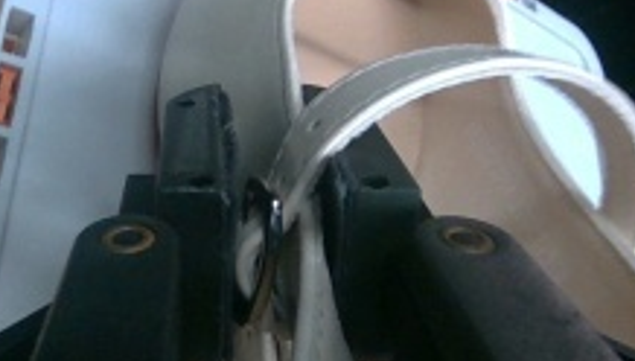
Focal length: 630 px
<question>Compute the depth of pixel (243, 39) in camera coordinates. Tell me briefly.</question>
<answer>Pixel (243, 39) sits 3.9 in from the camera.</answer>
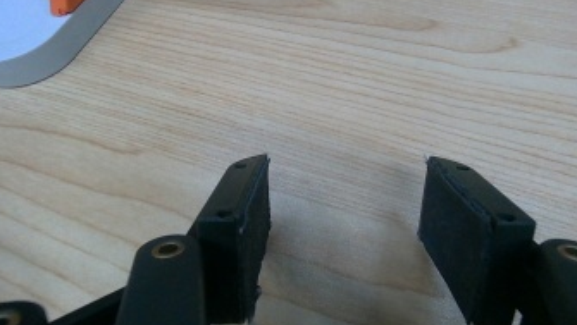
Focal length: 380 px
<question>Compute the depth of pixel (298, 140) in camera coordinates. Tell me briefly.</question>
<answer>Pixel (298, 140) sits 5.1 in from the camera.</answer>
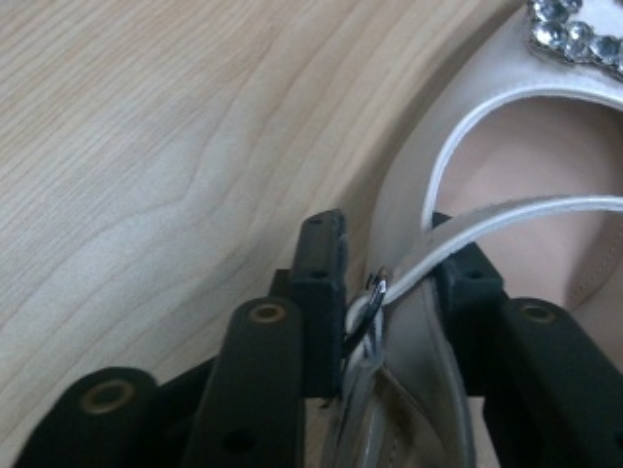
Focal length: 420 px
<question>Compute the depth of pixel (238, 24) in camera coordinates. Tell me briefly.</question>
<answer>Pixel (238, 24) sits 5.7 in from the camera.</answer>
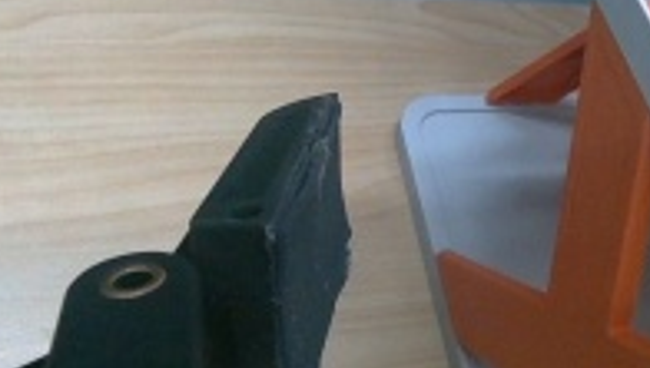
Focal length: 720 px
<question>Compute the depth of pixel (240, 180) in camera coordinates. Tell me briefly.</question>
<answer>Pixel (240, 180) sits 3.3 in from the camera.</answer>
